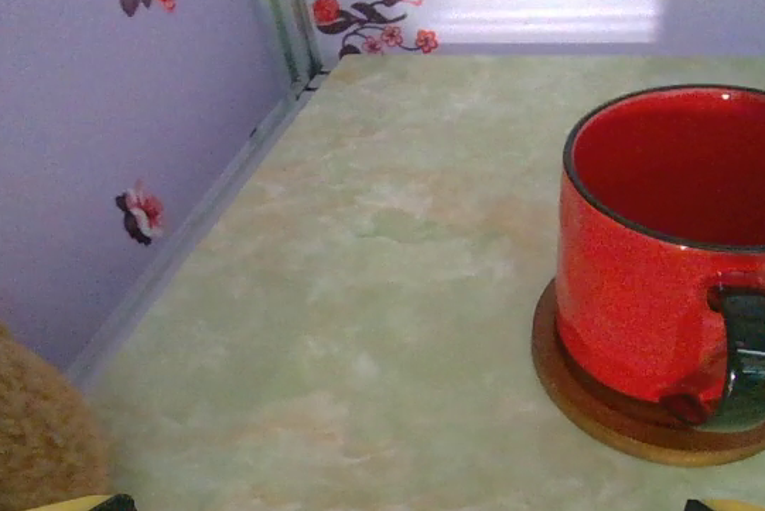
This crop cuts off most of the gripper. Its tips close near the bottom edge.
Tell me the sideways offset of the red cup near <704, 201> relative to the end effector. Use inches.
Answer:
right by 4.6
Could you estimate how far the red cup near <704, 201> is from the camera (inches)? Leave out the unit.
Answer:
8.6
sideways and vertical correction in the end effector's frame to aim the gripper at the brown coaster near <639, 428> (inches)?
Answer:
right by 3.4, down by 2.5
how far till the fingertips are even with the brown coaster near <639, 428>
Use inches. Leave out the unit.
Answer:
3.6
